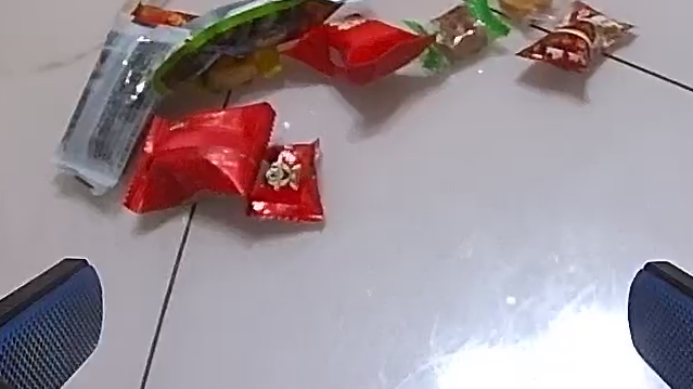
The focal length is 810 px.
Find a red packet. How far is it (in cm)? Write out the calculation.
Position in the image: (206, 153)
Opposite edges: (192, 114), (204, 192)
Size in pixels = sqrt((204 - 192)**2 + (192 - 114)**2) = 79 px
Real size ~ 3.4 cm
Distance = focal length * real size / size in pixels = 810 * 3.4 / 79 = 34.9 cm
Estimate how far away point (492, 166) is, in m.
0.34
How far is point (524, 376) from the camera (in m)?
0.28
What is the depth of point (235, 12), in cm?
37.2
